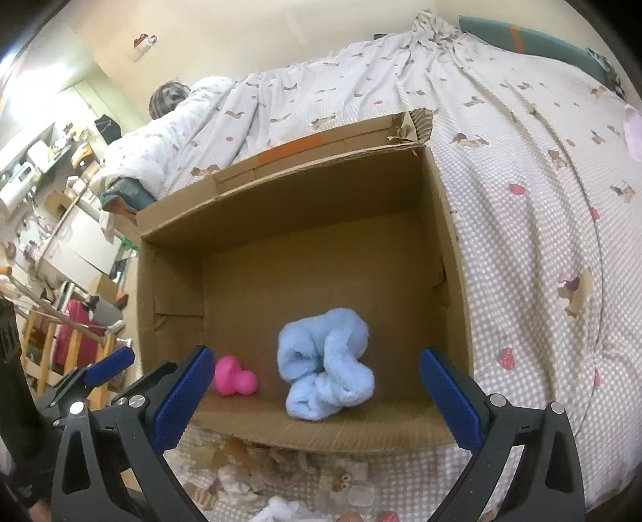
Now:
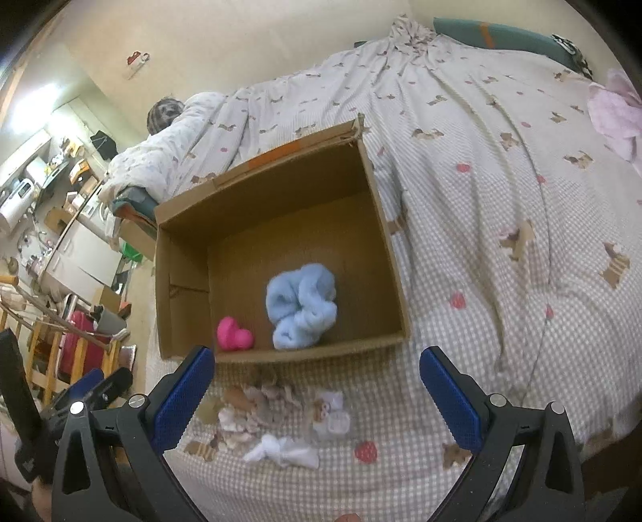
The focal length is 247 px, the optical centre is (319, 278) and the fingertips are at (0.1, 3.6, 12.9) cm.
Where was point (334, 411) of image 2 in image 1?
[357, 483]
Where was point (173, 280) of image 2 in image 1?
[159, 307]
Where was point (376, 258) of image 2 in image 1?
[420, 302]
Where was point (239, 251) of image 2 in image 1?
[242, 271]
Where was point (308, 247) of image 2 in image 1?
[333, 276]
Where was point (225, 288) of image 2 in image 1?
[223, 313]
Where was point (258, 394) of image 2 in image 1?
[265, 457]
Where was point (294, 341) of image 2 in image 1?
[314, 412]
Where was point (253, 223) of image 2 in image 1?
[261, 238]
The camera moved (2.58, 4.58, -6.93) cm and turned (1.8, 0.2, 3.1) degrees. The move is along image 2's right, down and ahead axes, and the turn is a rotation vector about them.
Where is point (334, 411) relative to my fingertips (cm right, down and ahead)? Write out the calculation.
Same point in image 1: (357, 483)
Lens distortion: too large to triangulate
Estimated depth ≈ 22.3 cm
Right of the camera ≈ 1.5 cm
Down from the camera ≈ 13.4 cm
From the fingertips = (right, down, depth) - fingertips = (1.5, 13.4, 22.3) - (0.1, 3.6, 12.9) = (1.4, 9.8, 9.4) cm
Between the fingers? no
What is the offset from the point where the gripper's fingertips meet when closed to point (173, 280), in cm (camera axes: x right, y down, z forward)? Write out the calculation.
Same point in image 1: (159, 307)
Lens distortion: too large to triangulate
Estimated depth ≈ 29.7 cm
Right of the camera ≈ -20.0 cm
Down from the camera ≈ 0.3 cm
From the fingertips = (right, down, depth) - fingertips = (-20.0, 0.3, 29.7) - (0.1, 3.6, 12.9) = (-20.1, -3.3, 16.8) cm
Between the fingers? no
